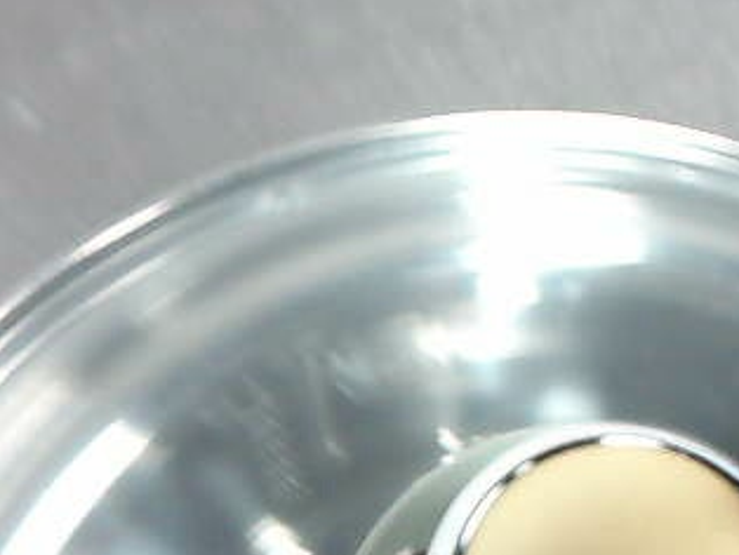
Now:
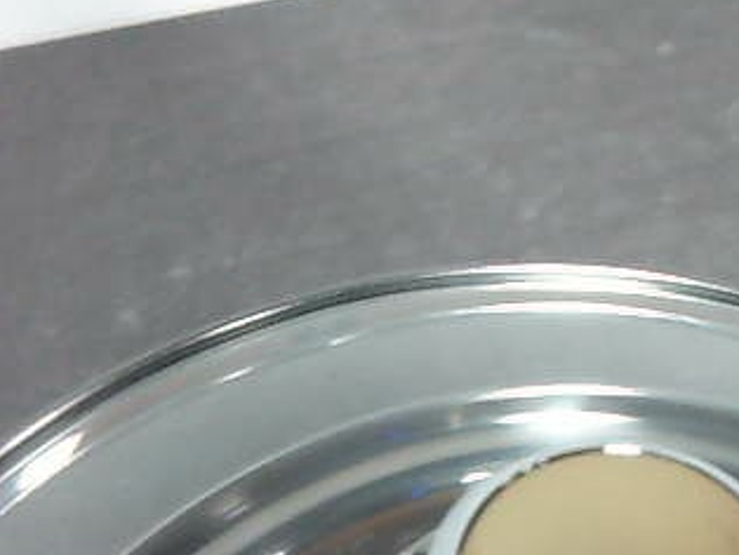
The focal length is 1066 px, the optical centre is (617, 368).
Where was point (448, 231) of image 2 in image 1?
[375, 9]
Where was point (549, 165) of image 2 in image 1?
out of view
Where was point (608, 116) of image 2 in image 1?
out of view
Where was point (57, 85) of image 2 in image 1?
out of view
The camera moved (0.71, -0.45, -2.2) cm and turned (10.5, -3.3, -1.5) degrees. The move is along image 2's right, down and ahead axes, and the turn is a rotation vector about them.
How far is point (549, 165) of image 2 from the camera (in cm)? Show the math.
In image 1: out of view, so can't triangulate
Estimated depth ≈ 53.4 cm
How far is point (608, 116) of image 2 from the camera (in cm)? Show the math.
In image 1: out of view, so can't triangulate
Estimated depth ≈ 56.6 cm
